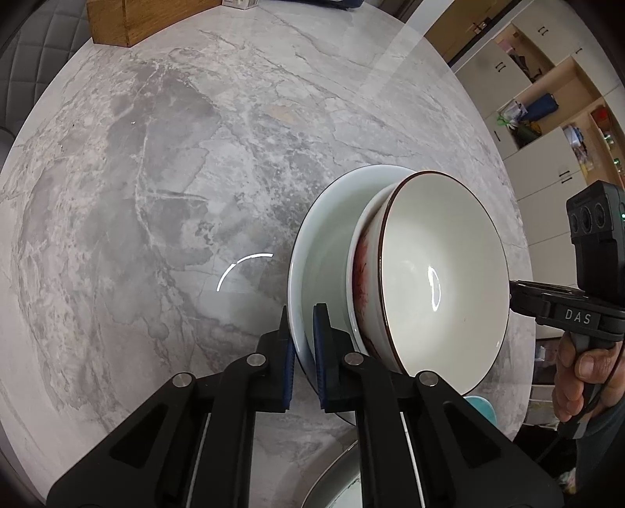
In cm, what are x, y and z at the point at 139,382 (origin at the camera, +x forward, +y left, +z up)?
(10.9, 10.5, -8.4)

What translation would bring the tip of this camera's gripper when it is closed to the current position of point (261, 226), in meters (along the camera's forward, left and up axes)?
(0.029, 0.029, 0.051)

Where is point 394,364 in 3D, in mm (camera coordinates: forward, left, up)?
(82, -34, -44)

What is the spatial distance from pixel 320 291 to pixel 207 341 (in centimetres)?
7.6

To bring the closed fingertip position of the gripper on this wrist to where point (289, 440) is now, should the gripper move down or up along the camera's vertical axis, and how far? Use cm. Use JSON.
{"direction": "down", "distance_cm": 9.6}

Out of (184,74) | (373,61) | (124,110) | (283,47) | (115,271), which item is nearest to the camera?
(115,271)

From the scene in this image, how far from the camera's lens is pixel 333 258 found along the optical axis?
0.127 m

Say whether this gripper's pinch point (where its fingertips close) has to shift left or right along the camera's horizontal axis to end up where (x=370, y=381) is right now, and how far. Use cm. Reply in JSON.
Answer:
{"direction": "right", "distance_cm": 2.0}

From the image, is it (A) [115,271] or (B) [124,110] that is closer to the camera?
(A) [115,271]

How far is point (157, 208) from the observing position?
0.457 feet

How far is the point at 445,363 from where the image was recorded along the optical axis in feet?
0.420

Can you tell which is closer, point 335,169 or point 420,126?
point 335,169

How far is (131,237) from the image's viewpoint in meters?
0.130

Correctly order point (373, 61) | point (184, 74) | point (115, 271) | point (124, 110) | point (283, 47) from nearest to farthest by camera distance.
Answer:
point (115, 271) → point (124, 110) → point (184, 74) → point (283, 47) → point (373, 61)

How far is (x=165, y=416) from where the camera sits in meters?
0.051

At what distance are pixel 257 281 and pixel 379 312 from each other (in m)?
0.087

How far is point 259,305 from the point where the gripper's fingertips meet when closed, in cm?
3.3

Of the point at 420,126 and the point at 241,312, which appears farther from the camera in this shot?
the point at 420,126

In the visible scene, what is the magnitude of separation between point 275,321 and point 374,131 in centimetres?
20.2

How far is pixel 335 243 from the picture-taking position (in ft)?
0.419

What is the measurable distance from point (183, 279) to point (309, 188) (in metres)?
0.110

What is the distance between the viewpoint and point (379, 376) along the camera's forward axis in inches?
2.64

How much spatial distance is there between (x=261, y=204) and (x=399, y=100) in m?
0.244

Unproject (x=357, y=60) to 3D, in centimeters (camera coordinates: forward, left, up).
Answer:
(25.6, -7.2, 26.7)

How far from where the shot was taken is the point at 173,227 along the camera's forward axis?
14.1 centimetres

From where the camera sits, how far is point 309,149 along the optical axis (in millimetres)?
187

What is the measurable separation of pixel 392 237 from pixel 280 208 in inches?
3.09
